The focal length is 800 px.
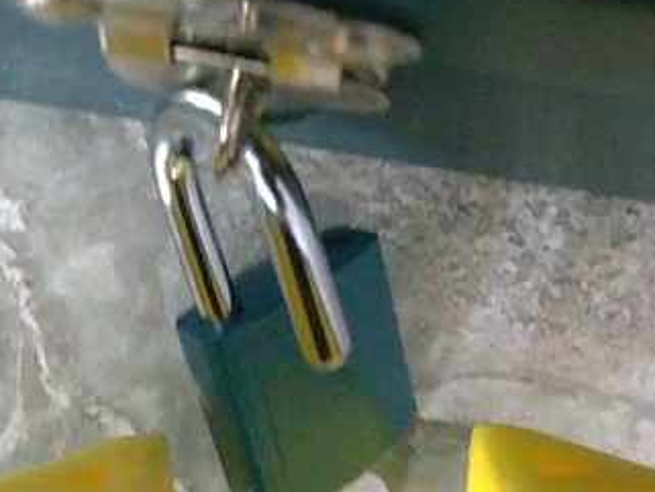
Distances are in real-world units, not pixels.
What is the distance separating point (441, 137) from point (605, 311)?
0.036 m

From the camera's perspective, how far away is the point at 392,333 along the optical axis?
96mm

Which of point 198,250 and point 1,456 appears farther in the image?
point 1,456

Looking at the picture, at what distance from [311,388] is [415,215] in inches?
1.10

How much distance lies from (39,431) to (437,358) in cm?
5.2

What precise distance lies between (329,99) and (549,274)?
0.168ft

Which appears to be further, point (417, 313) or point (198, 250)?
point (417, 313)

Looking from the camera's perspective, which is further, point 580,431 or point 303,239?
point 580,431

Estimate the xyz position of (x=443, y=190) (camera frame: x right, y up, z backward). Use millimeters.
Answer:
(15, 7, -105)

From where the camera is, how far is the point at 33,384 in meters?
0.104

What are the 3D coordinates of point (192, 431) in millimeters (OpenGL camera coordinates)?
(-17, -24, -104)

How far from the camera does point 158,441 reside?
9.0 centimetres

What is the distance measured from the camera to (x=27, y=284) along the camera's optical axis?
0.105 metres

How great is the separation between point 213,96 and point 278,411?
38mm

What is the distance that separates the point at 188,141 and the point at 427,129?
2.5 cm

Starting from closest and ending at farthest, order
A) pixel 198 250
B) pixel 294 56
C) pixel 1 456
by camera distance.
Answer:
pixel 294 56 → pixel 198 250 → pixel 1 456

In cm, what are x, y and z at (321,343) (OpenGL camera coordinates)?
(-0.1, -1.0, -8.2)

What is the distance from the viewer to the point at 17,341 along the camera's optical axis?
105 mm

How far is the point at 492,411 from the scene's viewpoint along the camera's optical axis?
0.105 meters

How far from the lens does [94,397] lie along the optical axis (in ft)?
0.343

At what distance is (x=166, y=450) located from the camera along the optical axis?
92 mm

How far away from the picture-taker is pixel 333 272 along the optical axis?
89mm

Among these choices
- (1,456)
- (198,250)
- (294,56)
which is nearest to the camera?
(294,56)
